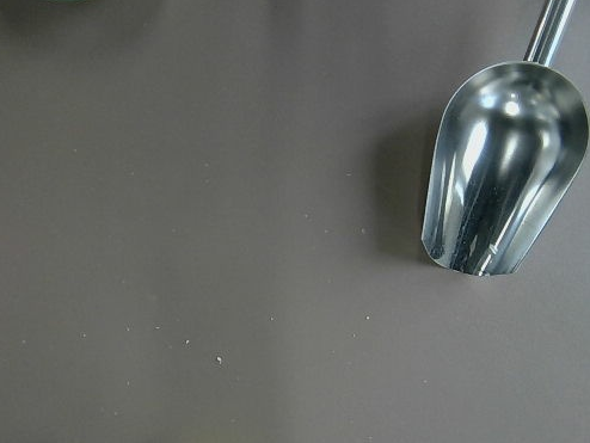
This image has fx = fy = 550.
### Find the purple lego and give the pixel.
No purple lego in view

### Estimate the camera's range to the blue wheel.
No blue wheel in view

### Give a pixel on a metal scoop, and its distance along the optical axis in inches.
(508, 172), 14.7 inches

